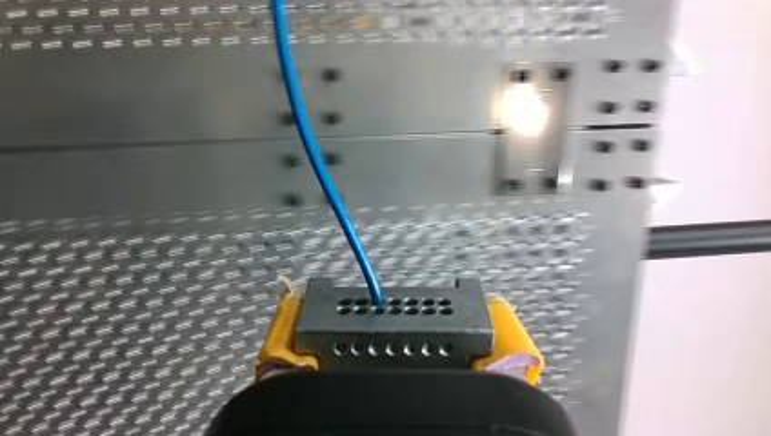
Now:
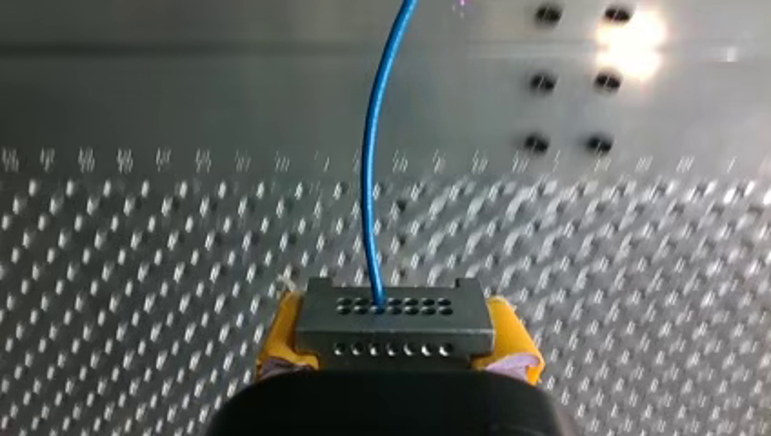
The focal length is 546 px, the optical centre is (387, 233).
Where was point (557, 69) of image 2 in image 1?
[296, 156]
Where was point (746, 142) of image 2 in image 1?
[422, 194]
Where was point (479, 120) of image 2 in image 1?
[252, 189]
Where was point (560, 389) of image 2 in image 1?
hidden
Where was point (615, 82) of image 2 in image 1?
[334, 162]
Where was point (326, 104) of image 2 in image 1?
[149, 183]
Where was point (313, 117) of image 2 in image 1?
[141, 192]
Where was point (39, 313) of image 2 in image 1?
out of view
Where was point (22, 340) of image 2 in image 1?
out of view
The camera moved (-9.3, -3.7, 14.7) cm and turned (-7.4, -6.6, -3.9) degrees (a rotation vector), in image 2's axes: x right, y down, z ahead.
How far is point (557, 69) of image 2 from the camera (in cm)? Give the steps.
In image 1: (296, 156)
Lens distortion: small
Without the rotation = (296, 156) rotated by (7.4, 6.6, 3.9) degrees = (366, 80)
Disparity in x = 366 - 557 = -191 px
Pixels from centre = 366 - 387 = -21 px
Depth = (focal length × move right - pixels from centre × move ahead) / disparity = (546 × (-9.3) - (-21) × 14.7) / (-191) = (-5077.8 - (-308.7)) / (-191) = -4769.1 / (-191) = 25.0 cm
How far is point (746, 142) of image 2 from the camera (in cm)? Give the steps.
In image 1: (422, 194)
Lens distortion: small
Without the rotation = (422, 194) rotated by (7.4, 6.6, 3.9) degrees = (492, 126)
Disparity in x = 492 - 746 = -254 px
Pixels from centre = 492 - 387 = 105 px
Depth = (focal length × move right - pixels from centre × move ahead) / disparity = (546 × (-9.3) - 105 × 14.7) / (-254) = (-5077.8 - 1543.5) / (-254) = -6621.3 / (-254) = 26.1 cm
